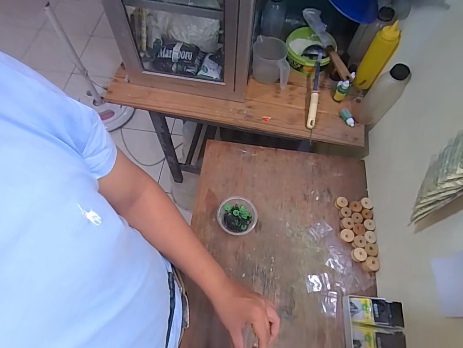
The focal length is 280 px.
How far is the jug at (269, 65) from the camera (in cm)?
84.8
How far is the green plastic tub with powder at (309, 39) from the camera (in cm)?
89.2
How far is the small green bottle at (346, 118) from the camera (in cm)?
82.2
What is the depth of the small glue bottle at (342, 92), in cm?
83.0
